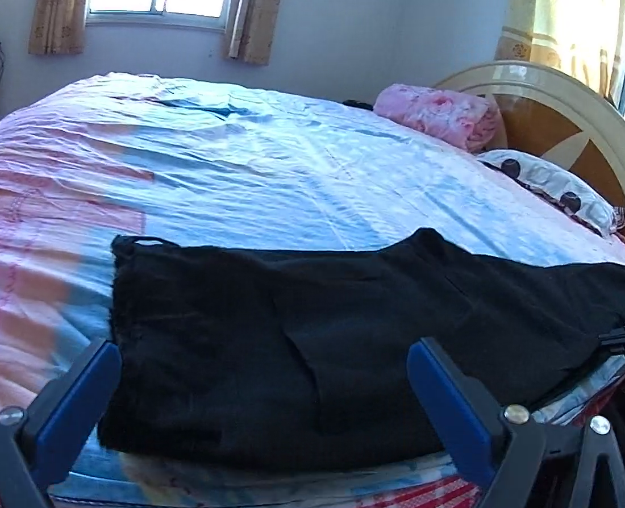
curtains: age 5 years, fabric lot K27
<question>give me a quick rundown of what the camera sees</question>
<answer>A bedroom, with dark fabric laid out near the edge of a bed and the gripper's two blue-padded fingers in front of it. A pink floral bundle and a spotted pillow sit by the curved headboard. There are curtained windows in the background.</answer>
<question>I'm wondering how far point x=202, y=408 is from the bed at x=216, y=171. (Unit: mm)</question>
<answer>Approx. 375 millimetres</answer>
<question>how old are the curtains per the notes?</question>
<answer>5 years</answer>
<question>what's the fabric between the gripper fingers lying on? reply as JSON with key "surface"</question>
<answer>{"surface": "bed"}</answer>
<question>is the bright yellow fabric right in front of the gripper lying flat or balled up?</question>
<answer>Fabric's black, not yellow; lying mostly flat</answer>
